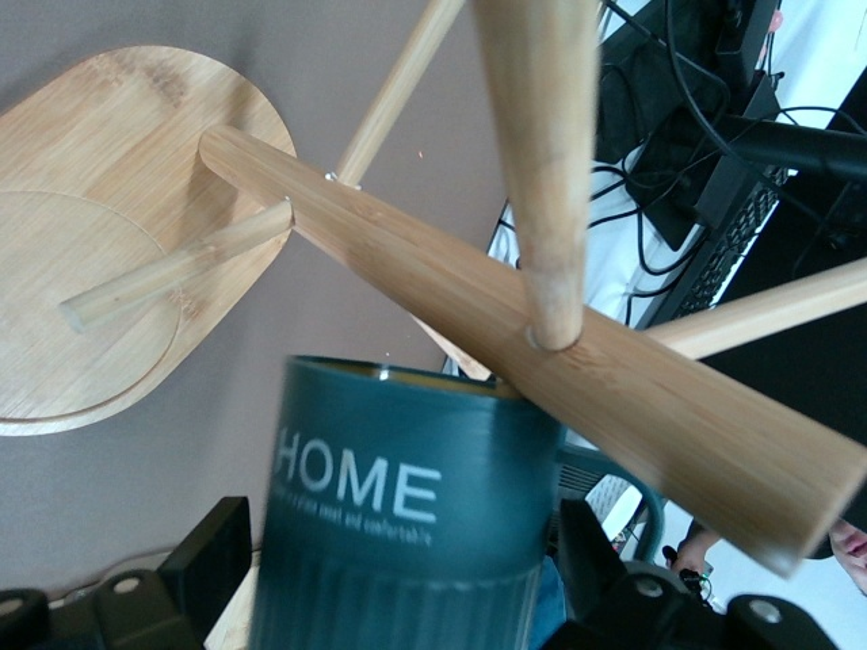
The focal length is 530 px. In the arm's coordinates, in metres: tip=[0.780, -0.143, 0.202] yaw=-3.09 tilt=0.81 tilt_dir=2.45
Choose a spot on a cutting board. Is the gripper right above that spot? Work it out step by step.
Cutting board: at (106, 186)
Going straight down, the gripper lands at: (201, 289)
Offset right in the image: about -0.027 m
Offset up in the image: about 0.066 m
Image right, in the arm's axes = (cos(yaw), sin(yaw)) = (cos(-3.09), sin(-3.09)) = (-0.999, -0.052)
Image up, in the arm's axes = (-sin(yaw), cos(yaw)) = (0.052, -0.999)
Move = offset right * image right + offset up * image up = -0.027 * (-0.999, -0.052) + 0.066 * (0.052, -0.999) = (0.030, -0.065) m
New position = tip + move = (0.780, -0.143) + (0.030, -0.065) = (0.810, -0.208) m
Length of the move = sqrt(0.030^2 + (-0.065)^2) = 0.072 m
Lined up (within 0.02 m)? 0.072 >= 0.02, so no
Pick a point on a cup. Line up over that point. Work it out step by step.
Cup: at (413, 480)
Going straight down, the gripper lands at: (201, 289)
Offset right in the image: about -0.012 m, after correcting for the viewing angle (in raw pixels, the point is right of the landing spot)
Offset up in the image: about 0.058 m, after correcting for the viewing angle (in raw pixels, the point is below the landing spot)
Image right, in the arm's axes = (cos(yaw), sin(yaw)) = (cos(-3.09), sin(-3.09)) = (-0.999, -0.052)
Image up, in the arm's axes = (-sin(yaw), cos(yaw)) = (0.052, -0.999)
Move = offset right * image right + offset up * image up = -0.012 * (-0.999, -0.052) + 0.058 * (0.052, -0.999) = (0.015, -0.057) m
New position = tip + move = (0.780, -0.143) + (0.015, -0.057) = (0.795, -0.200) m
Length of the move = sqrt(0.015^2 + (-0.057)^2) = 0.059 m
Lined up before moving (within 0.02 m)? 0.059 >= 0.02, so no
